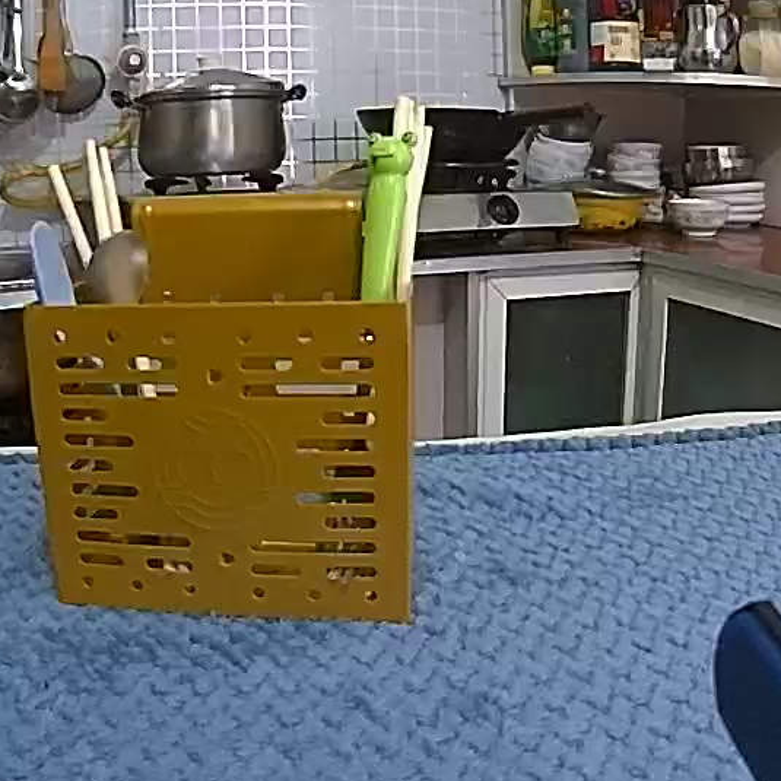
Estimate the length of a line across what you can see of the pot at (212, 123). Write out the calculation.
True size ≈ 23.0 cm
Opposite edges: (139, 126), (281, 119)
Apparent size = √((281 - 139)² + (126 - 119)²) = 142 px
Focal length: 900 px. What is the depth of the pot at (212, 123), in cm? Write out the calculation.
Depth = focal length · true size / apparent size = 900 · 23.0 / 142 = 145.8 cm
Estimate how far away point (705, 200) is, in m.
1.80
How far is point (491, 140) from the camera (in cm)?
149.7
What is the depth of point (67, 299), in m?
0.36
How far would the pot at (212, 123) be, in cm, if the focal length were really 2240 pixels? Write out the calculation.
Depth = focal length · true size / apparent size = 2240 · 23.0 / 142 = 362.8 cm
